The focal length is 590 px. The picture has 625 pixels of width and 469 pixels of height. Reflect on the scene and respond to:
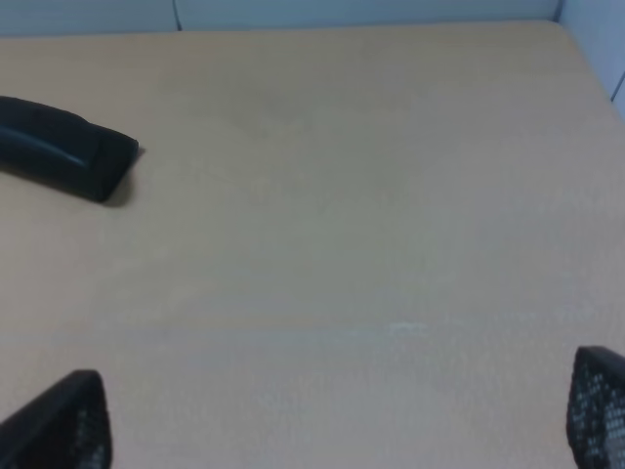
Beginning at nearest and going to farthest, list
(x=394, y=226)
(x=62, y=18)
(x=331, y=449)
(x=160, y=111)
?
(x=331, y=449)
(x=394, y=226)
(x=160, y=111)
(x=62, y=18)

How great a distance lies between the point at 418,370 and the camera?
15.99 inches

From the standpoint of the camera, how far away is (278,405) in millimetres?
388

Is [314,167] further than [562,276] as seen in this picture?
Yes

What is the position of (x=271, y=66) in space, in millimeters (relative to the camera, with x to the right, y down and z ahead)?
(-46, -181, 641)

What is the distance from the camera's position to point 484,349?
1.372 feet

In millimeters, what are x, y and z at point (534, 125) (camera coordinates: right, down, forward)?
(214, -107, 584)

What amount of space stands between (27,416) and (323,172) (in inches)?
18.08

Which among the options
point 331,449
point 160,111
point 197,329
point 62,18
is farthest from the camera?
point 62,18

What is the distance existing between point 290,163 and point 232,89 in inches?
4.98

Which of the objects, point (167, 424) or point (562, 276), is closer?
point (167, 424)

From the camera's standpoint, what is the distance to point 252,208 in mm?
503

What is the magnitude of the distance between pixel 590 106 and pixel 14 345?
0.560 metres

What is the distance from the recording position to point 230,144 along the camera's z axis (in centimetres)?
55.7

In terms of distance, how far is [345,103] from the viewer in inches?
23.67

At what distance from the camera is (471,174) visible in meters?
0.536

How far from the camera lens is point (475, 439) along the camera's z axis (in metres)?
0.376

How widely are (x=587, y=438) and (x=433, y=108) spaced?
0.528 meters

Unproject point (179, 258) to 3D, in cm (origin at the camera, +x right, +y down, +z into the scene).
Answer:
(-10.6, 1.8, 46.6)

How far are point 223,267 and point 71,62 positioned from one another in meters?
0.329

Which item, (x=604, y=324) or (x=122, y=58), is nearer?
(x=604, y=324)

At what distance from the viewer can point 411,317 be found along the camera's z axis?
1.425 ft

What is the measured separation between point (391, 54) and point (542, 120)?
0.180 m
